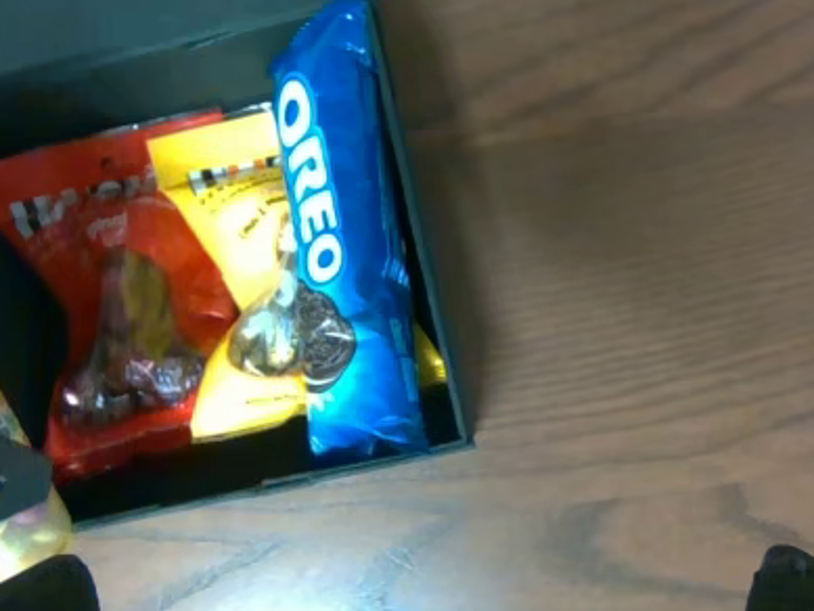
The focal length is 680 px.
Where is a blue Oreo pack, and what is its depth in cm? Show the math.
Location: (354, 310)
Opposite edges: (296, 233), (396, 222)
Size in pixels = √((396 − 296)² + (233 − 222)²) = 101 px
True size ≈ 3.8 cm
Distance = focal length × true size / size in pixels = 680 × 3.8 / 101 = 25.6 cm
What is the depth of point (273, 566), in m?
0.32
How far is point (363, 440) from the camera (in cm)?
24.2
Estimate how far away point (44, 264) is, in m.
0.31
